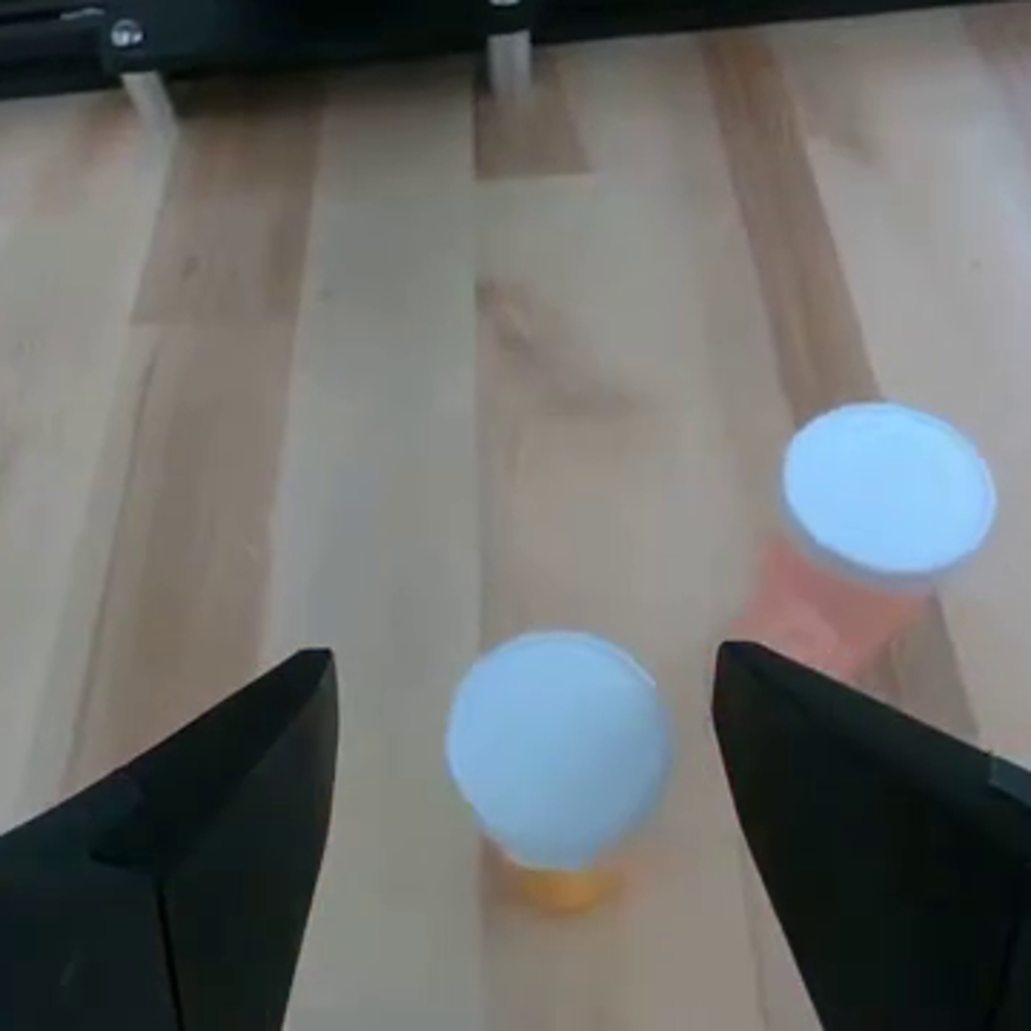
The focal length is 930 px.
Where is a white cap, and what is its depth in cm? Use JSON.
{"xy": [557, 731], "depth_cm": 10.7}
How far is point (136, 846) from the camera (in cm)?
6.2
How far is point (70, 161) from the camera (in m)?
0.275
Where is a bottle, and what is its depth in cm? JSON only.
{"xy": [889, 476], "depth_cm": 11.9}
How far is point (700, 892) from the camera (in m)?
0.152
